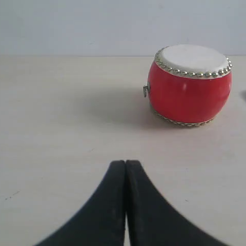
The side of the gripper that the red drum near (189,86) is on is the right.
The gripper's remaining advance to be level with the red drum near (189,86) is 10.4 inches.
